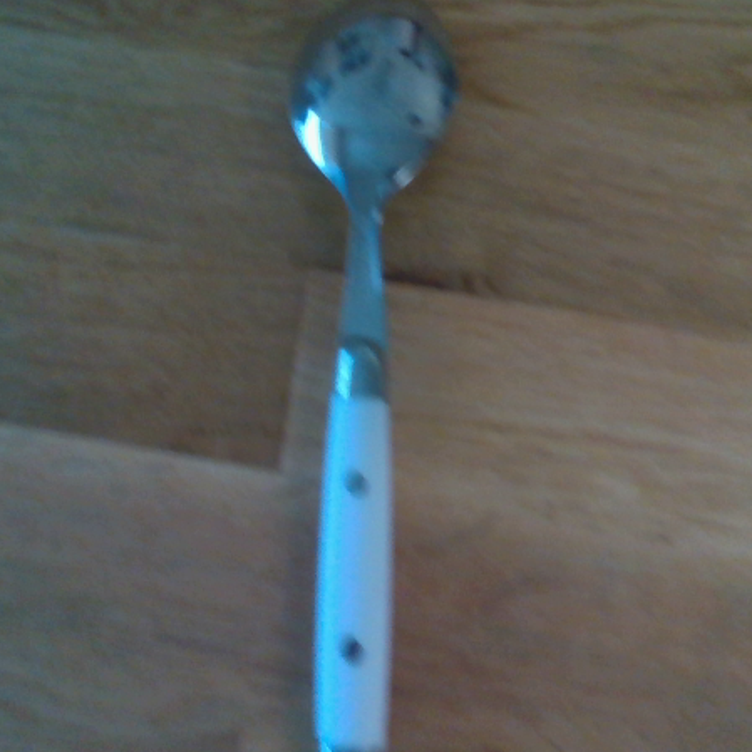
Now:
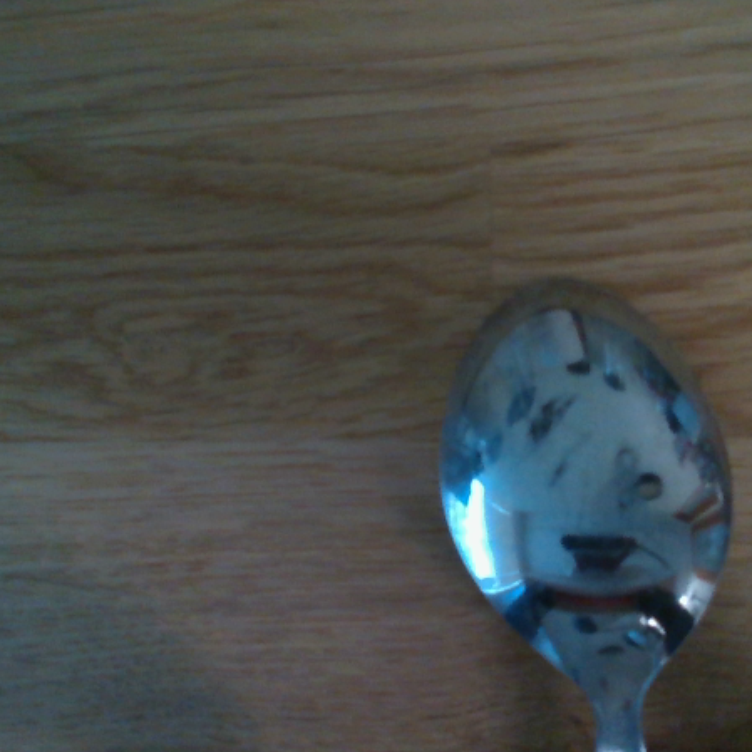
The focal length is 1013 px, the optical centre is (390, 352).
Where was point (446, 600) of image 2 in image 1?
[289, 168]
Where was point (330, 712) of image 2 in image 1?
[209, 219]
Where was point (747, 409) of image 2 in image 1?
[491, 87]
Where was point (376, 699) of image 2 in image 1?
[237, 216]
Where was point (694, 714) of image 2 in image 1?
[421, 254]
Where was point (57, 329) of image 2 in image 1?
out of view
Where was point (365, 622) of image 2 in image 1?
[239, 172]
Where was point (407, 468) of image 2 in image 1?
[281, 88]
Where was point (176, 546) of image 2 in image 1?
[134, 110]
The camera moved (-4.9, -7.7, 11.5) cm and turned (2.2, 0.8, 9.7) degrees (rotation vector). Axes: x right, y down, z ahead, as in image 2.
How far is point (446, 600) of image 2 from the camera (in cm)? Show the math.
Match in image 1: (289, 168)
Lens distortion: small
Without the rotation = (289, 168) rotated by (-2.2, -0.8, -9.7) degrees = (249, 228)
Parallax in y = 228 - 600 = -372 px
Pixels from centre = 228 - 352 = -124 px
Depth = (focal length * move down - pixels from centre * move ahead) / parallax = (1013 * (-7.7) - (-124) * 11.5) / (-372) = (-7800.1 - (-1426)) / (-372) = -6374.1 / (-372) = 17.1 cm
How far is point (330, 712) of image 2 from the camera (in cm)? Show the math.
Match in image 1: (209, 219)
Lens distortion: small
Without the rotation = (209, 219) rotated by (-2.2, -0.8, -9.7) degrees = (179, 291)
Parallax in y = 291 - 712 = -421 px
Pixels from centre = 291 - 352 = -61 px
Depth = (focal length * move down - pixels from centre * move ahead) / parallax = (1013 * (-7.7) - (-61) * 11.5) / (-421) = (-7800.1 - (-701.5)) / (-421) = -7098.6 / (-421) = 16.9 cm
